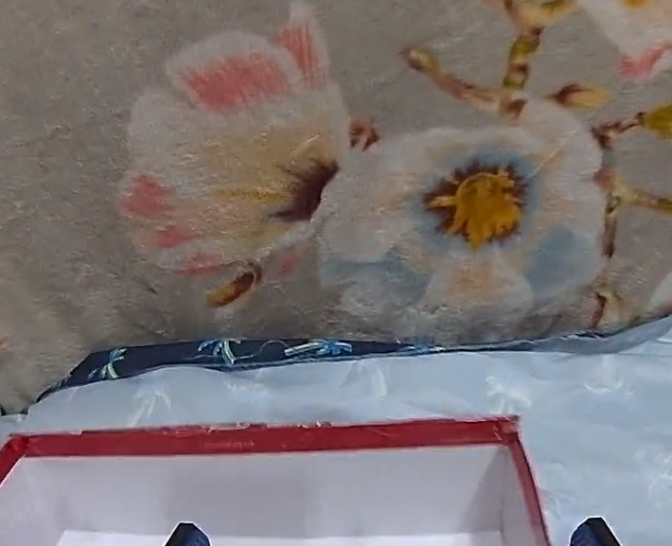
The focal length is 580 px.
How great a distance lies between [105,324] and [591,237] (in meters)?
0.411

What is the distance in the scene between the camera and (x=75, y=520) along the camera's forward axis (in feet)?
1.204

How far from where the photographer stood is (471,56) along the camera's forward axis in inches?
13.77

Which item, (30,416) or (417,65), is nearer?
(417,65)

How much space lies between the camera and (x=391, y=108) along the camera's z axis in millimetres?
377

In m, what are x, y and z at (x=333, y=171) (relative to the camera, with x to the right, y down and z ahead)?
(-0.002, -0.071, 0.405)

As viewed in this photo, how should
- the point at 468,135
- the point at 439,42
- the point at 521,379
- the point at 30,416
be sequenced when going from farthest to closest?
the point at 30,416 → the point at 521,379 → the point at 468,135 → the point at 439,42

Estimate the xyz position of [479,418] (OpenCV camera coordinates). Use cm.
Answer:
(7.7, 7.7, 30.1)

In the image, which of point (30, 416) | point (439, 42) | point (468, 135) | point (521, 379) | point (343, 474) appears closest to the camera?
point (343, 474)

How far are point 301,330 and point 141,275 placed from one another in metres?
0.141

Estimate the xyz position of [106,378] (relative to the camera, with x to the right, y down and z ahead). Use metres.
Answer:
(-0.196, 0.083, 0.467)

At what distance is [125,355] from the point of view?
0.486 m

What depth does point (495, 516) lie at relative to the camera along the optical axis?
1.061 feet

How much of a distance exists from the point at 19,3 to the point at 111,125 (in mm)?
119

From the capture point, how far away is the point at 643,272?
0.428 meters

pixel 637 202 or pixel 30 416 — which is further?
pixel 30 416

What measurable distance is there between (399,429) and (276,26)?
0.254 m

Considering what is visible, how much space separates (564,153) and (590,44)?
0.265ft

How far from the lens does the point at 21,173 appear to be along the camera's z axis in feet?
1.347

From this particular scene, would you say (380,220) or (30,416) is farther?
(30,416)

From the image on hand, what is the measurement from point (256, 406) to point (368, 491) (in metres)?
0.119

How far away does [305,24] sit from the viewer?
346mm

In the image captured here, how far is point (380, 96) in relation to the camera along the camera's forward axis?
1.224 ft
